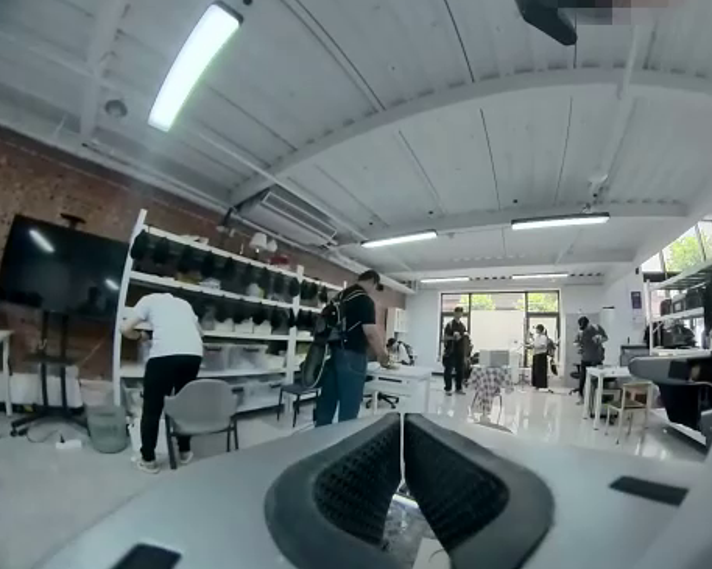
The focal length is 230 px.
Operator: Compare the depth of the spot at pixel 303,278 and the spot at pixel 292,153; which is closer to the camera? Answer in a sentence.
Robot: Of the spot at pixel 303,278 and the spot at pixel 292,153, nearest the camera position is the spot at pixel 292,153.
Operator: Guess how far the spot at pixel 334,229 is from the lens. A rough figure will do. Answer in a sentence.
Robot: The image puts the spot at pixel 334,229 at a depth of 12 feet.
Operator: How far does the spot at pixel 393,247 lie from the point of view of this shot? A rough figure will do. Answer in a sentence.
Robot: The distance between the lens and the spot at pixel 393,247 is 15 feet.
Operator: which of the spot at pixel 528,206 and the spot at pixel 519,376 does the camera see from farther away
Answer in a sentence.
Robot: Of the spot at pixel 528,206 and the spot at pixel 519,376, the one sitting further away is the spot at pixel 519,376.
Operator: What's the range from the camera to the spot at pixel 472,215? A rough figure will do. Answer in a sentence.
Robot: The distance between the camera and the spot at pixel 472,215 comes out to 10 feet.
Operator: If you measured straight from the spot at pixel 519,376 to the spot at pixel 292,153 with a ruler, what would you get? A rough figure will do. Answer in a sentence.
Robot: The actual distance between the spot at pixel 519,376 and the spot at pixel 292,153 is close to 19 feet.
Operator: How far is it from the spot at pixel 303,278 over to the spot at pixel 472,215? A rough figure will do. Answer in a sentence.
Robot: Measured in 3D, the distance from the spot at pixel 303,278 to the spot at pixel 472,215 is 8 feet.
